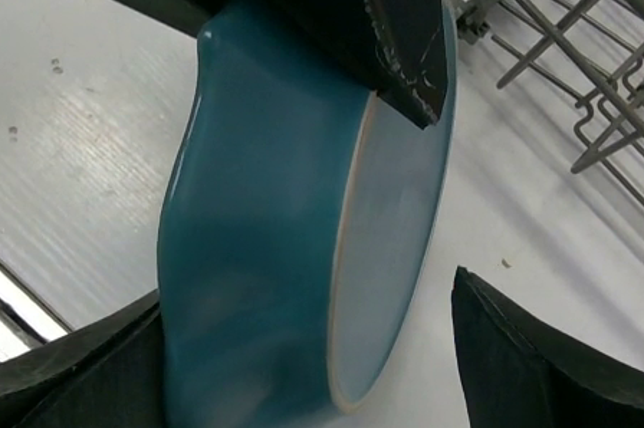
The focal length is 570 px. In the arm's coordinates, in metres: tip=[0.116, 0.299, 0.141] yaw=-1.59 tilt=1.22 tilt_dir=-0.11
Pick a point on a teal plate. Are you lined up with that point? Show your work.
Teal plate: pixel (304, 196)
Going straight down, the gripper lands at: (273, 341)
Error right in the picture ≈ -0.013 m (measured in the arm's xy plane; from this camera angle, the point appears right of the landing spot)
Error up in the picture ≈ 0.009 m
Picture right, in the arm's axes = (cos(yaw), sin(yaw)) = (cos(-1.59), sin(-1.59)) = (-0.019, -1.000)
Picture up, in the arm's axes = (-sin(yaw), cos(yaw)) = (1.000, -0.019)
Move = error right × picture right + error up × picture up = -0.013 × (-0.019, -1.000) + 0.009 × (1.000, -0.019) = (0.009, 0.013) m
Target = tip + move = (0.116, 0.299) + (0.009, 0.013) = (0.125, 0.312) m
Length of the move = √(0.009² + 0.013²) = 0.016 m
Lined up (within 0.02 m)? 0.016 < 0.02, so yes
